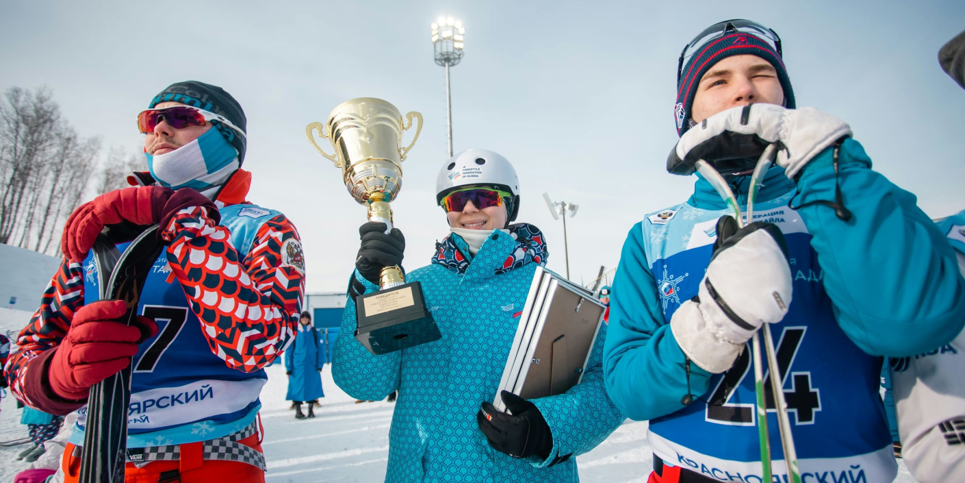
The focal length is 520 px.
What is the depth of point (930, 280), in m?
0.547
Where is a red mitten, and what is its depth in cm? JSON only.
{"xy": [111, 214], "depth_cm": 79.1}
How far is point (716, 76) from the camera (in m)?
0.819
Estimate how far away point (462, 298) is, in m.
1.085
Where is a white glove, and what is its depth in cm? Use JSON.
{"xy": [757, 135], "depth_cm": 64.5}
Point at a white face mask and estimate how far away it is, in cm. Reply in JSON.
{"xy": [196, 164], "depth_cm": 102.7}
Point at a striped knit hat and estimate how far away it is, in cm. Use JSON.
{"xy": [716, 56], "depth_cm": 82.9}
